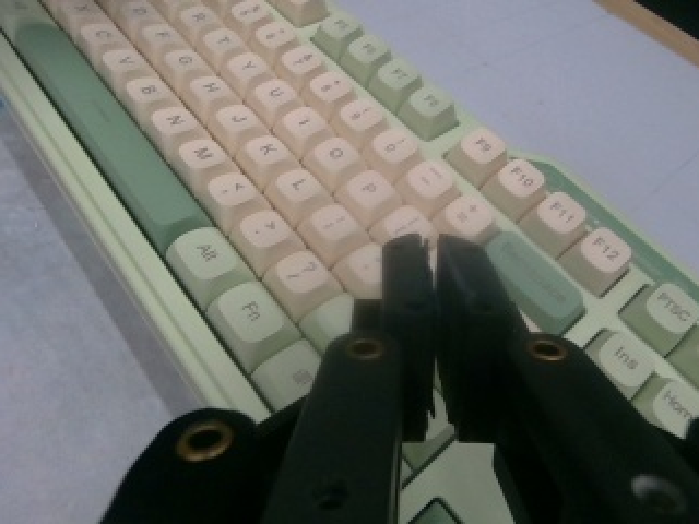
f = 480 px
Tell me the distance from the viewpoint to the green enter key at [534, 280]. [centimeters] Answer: 14.3 cm.
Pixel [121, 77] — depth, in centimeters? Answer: 18.0 cm.
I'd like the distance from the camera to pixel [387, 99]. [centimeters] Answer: 18.8 cm.
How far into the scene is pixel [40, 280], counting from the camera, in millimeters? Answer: 162 mm.
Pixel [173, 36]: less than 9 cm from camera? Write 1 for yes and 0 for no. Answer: 0
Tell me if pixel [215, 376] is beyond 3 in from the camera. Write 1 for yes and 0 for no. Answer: 1
